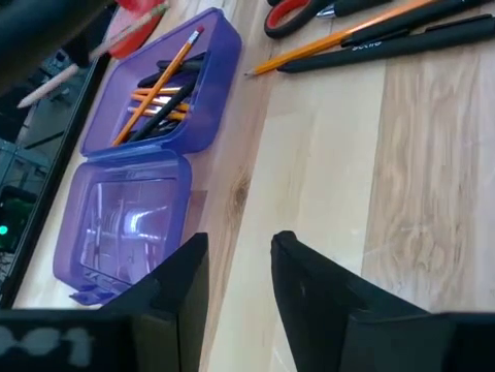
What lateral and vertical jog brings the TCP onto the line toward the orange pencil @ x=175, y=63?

left 1.9 inches, up 2.3 inches

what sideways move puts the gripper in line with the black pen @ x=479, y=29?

right 4.9 inches

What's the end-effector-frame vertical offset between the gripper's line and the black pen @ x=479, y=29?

up 2.9 inches

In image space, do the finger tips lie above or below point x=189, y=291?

above

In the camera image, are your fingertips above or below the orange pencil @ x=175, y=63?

below

